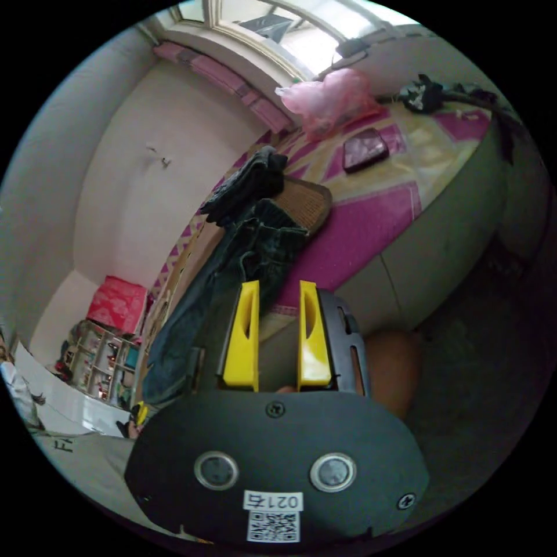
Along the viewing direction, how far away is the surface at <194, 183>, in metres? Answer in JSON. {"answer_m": 1.794}
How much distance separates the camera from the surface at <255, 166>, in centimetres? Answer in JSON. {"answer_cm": 43.4}
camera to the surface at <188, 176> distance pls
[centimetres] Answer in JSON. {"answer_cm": 171.4}
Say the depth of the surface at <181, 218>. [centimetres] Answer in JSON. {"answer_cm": 205.7}
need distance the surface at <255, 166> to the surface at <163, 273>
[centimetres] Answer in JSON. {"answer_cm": 296.9}
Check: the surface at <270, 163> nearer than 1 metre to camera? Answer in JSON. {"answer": true}
